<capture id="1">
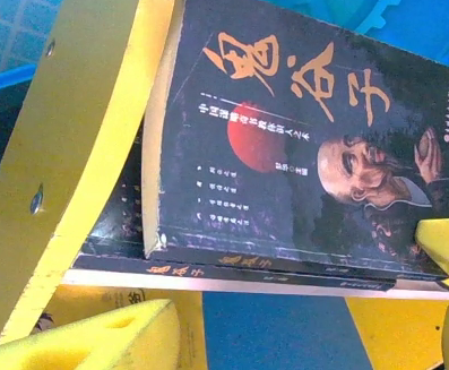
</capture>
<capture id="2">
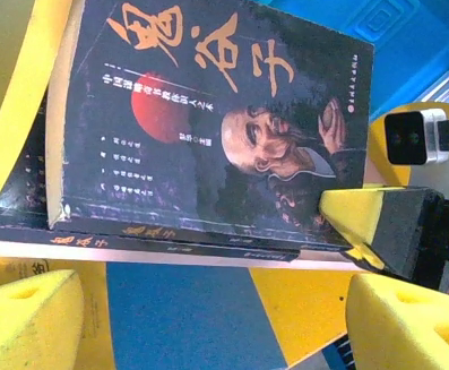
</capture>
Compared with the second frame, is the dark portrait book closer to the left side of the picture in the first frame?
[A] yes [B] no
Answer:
B
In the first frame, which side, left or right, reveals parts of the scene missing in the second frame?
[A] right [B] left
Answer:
B
